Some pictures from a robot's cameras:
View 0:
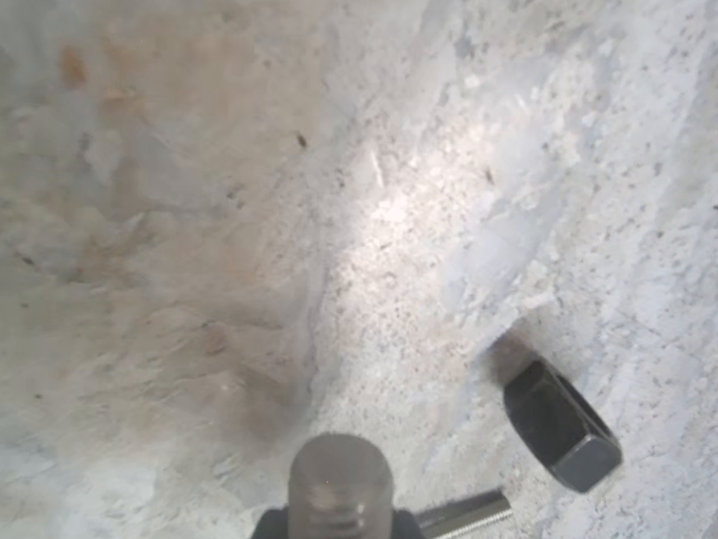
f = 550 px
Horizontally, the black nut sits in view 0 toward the right.
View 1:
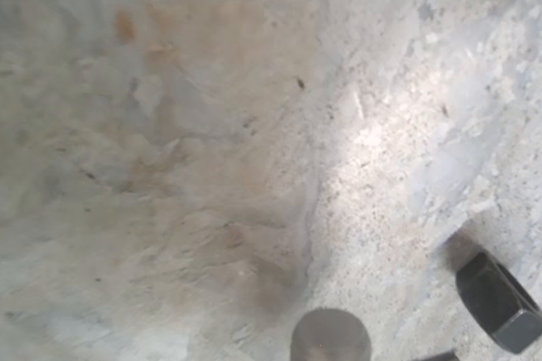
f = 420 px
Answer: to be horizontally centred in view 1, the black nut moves left.
